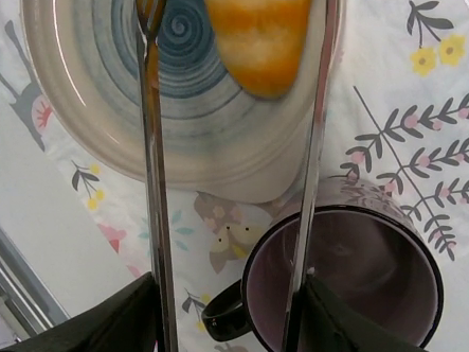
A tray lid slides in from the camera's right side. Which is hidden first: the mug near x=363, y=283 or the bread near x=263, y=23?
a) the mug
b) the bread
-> a)
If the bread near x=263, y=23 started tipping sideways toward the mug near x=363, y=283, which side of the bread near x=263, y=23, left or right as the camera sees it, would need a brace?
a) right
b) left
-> a)
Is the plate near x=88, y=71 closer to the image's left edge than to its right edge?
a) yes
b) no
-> a)
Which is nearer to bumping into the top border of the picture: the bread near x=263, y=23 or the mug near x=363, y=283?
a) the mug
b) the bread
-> b)
